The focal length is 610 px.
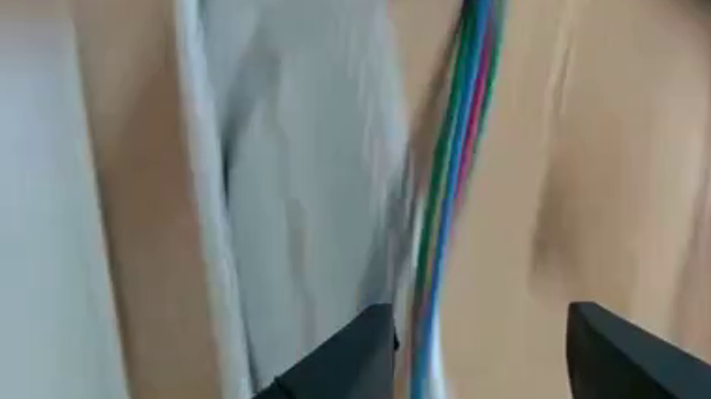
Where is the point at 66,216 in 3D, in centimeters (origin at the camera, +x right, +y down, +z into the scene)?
(-7.6, 0.5, 17.5)

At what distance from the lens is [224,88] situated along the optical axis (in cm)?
19.3

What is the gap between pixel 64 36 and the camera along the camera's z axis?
18.6 centimetres

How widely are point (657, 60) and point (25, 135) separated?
0.218 meters

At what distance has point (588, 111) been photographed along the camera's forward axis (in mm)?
219

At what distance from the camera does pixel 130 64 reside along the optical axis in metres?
0.188

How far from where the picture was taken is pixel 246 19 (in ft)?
0.655

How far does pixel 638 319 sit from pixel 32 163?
7.66 inches

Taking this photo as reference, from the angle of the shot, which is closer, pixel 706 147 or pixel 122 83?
pixel 122 83

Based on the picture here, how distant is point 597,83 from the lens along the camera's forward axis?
22.3 cm

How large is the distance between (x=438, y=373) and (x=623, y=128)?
117 mm

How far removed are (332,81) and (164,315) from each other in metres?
0.087

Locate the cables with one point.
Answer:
[447,143]

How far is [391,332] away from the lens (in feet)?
0.306

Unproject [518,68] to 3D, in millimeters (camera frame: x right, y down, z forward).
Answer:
(59, -47, 217)

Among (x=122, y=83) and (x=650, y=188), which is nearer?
(x=122, y=83)

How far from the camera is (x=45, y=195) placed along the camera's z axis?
176 millimetres
